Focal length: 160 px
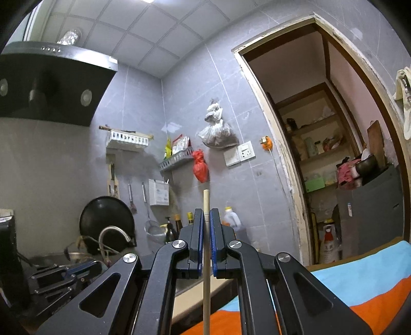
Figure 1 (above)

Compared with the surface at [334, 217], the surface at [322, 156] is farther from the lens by 37.0cm.
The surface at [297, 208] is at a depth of 62.4cm.
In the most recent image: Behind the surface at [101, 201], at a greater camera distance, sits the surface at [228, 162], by 20.2cm.
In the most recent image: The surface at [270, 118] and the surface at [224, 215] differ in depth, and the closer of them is the surface at [270, 118].
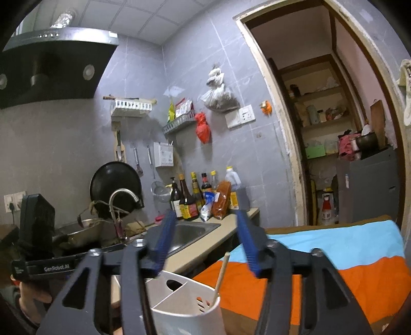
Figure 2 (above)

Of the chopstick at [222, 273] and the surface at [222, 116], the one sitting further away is the surface at [222, 116].
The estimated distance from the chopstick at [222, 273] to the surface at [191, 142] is 100.6cm.
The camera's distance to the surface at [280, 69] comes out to 157.6cm.
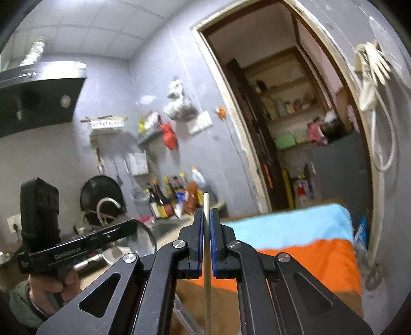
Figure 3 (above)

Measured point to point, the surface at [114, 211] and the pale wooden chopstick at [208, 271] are 99.8cm apart.
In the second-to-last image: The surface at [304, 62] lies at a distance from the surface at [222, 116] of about 165.4cm.
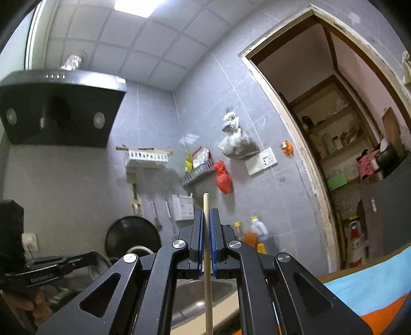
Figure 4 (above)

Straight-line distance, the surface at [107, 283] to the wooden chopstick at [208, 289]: 6.6cm.
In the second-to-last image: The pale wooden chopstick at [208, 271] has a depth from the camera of 9.1cm.
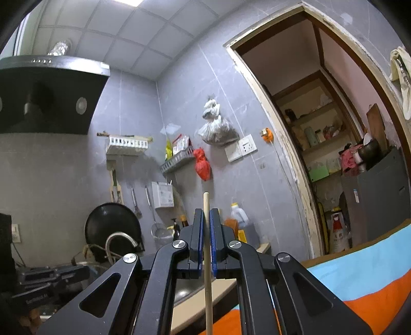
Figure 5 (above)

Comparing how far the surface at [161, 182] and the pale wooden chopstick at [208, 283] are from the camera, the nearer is the pale wooden chopstick at [208, 283].
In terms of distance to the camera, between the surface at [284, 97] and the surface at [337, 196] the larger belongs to the surface at [284, 97].
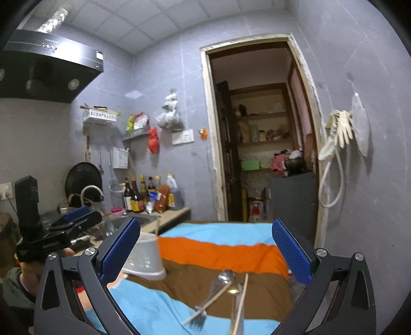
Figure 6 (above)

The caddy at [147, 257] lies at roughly 36.4cm from the camera.
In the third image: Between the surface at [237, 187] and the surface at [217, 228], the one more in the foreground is the surface at [217, 228].
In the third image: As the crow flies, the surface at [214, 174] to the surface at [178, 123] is 43.1cm.
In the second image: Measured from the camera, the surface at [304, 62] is 133.7cm away.
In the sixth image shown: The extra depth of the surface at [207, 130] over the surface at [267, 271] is 70.6cm.
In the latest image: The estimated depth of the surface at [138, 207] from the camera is 105.1cm.
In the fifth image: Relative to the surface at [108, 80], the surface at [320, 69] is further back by 31.6cm.
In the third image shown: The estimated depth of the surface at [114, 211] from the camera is 88.2cm.
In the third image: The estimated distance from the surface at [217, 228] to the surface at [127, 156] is 116.8cm.
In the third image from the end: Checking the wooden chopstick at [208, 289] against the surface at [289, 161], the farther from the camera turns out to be the surface at [289, 161].
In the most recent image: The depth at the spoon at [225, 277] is 34.4cm.
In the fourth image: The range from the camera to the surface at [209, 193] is 105.4cm.
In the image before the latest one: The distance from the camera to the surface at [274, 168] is 69.6cm.
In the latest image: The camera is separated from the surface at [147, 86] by 121.0cm.
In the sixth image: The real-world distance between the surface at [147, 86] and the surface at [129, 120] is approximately 34.8cm.
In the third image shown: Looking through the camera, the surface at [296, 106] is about 163.8cm away.
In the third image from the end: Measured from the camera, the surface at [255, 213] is 79.4cm away.
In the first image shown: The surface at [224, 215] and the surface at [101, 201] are 66.0cm apart.
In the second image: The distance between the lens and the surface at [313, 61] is 126.2cm.
